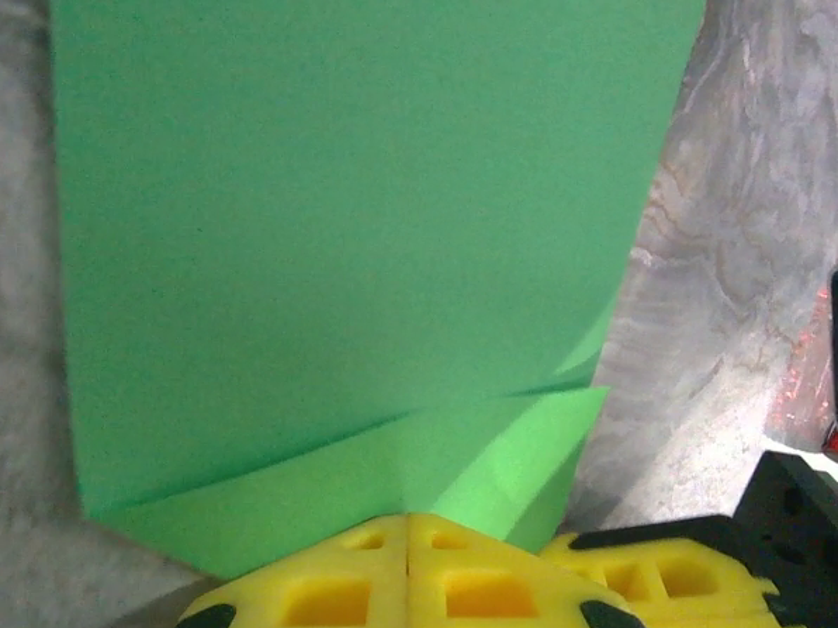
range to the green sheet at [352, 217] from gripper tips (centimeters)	5.6
